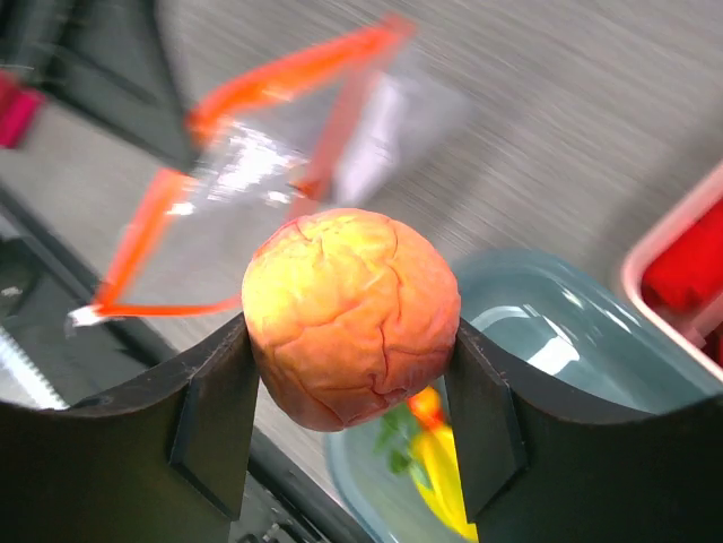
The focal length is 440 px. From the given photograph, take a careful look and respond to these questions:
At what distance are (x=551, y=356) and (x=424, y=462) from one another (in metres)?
0.142

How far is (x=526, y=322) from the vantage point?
1.278ft

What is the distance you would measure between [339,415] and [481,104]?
37.2 centimetres

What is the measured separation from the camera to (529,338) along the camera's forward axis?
38.8cm

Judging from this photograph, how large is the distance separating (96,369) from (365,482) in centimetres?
34.7

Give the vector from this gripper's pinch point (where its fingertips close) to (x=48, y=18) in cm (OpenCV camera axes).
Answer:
(-13.5, -12.8, 4.3)

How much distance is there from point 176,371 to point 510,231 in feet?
1.170

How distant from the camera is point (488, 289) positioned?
391 millimetres

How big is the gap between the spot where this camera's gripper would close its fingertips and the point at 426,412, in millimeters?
228

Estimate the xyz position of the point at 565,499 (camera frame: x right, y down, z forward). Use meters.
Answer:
(0.030, 0.034, 0.065)

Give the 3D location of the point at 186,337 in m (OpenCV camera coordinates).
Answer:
(-0.192, 0.072, 0.480)

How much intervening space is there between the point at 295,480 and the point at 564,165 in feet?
1.292

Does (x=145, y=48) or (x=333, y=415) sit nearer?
(x=333, y=415)

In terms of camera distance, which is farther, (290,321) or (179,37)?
(179,37)

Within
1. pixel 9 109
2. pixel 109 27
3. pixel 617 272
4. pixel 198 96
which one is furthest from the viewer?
pixel 9 109

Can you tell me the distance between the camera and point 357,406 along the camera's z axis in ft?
0.384

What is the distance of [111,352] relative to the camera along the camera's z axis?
1.652 ft

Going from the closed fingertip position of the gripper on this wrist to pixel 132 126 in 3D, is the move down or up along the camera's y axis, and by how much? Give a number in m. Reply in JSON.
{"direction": "up", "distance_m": 0.090}

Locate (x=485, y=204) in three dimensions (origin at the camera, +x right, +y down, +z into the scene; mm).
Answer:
(112, -61, 407)

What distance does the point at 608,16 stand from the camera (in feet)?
1.276

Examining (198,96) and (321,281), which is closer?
(321,281)

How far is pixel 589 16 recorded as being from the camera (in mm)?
393

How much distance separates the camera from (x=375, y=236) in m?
0.123

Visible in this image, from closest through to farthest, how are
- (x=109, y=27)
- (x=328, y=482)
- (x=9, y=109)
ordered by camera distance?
(x=109, y=27) → (x=328, y=482) → (x=9, y=109)

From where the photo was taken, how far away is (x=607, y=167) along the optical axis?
38.2 cm

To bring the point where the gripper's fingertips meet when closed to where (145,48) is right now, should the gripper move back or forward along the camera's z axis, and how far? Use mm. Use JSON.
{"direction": "forward", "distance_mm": 57}

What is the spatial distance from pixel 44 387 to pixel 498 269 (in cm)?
53.9
